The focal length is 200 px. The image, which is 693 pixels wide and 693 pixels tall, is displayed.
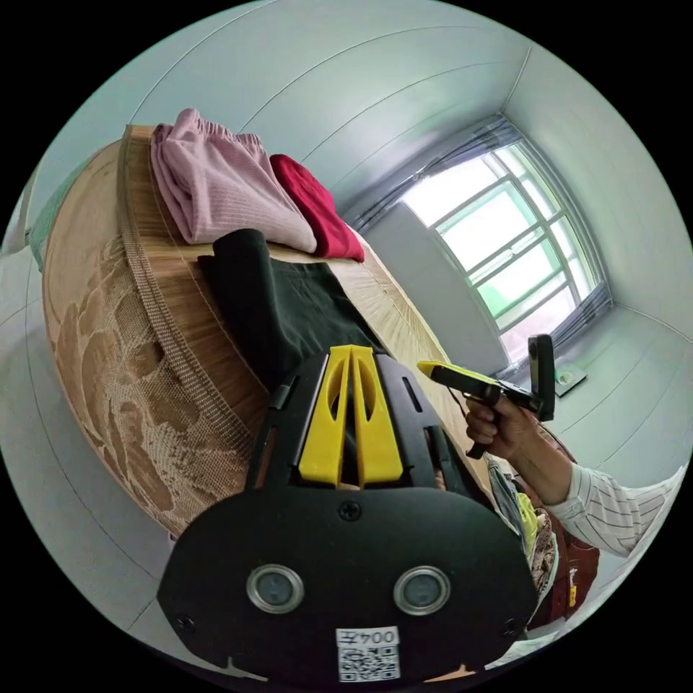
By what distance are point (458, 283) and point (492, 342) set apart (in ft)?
3.932

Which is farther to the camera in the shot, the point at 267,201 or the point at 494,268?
the point at 494,268

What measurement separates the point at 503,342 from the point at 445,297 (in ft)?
4.576

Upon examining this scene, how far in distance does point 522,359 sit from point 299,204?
409.8 centimetres

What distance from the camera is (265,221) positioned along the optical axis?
0.304 metres

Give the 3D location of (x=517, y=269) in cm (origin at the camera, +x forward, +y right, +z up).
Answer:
(257.3, 284.3, 140.9)

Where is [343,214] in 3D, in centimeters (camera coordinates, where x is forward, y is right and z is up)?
(290.1, -9.2, 228.0)

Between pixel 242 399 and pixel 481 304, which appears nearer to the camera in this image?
pixel 242 399

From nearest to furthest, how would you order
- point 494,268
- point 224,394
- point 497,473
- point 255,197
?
point 224,394 → point 255,197 → point 497,473 → point 494,268

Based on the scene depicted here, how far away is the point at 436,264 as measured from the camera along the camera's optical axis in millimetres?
2946

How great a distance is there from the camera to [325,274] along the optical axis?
19.02 inches

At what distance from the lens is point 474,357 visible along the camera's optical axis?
10.486ft

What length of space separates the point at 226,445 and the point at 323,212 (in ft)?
2.639

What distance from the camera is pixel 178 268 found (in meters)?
0.184

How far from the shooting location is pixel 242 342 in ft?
0.715

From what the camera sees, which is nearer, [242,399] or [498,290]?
[242,399]

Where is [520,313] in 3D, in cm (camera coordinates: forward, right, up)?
(278.1, 299.0, 68.9)

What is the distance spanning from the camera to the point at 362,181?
236.9 cm

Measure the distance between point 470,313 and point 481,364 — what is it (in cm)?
95.7

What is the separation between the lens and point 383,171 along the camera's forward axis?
92.65 inches

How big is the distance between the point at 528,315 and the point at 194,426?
4.235m

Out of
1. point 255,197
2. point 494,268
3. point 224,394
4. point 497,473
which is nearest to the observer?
point 224,394

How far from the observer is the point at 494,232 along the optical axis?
8.211ft
